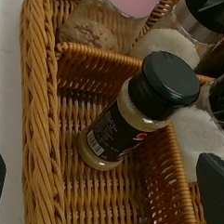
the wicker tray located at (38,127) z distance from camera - 22.3cm.
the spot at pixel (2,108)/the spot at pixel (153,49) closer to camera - The spot at pixel (2,108).
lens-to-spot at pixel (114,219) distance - 27.4cm.
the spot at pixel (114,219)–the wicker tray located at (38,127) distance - 10.1cm.
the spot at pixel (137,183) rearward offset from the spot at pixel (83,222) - 4.1cm.
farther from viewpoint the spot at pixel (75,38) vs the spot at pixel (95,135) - The spot at pixel (75,38).
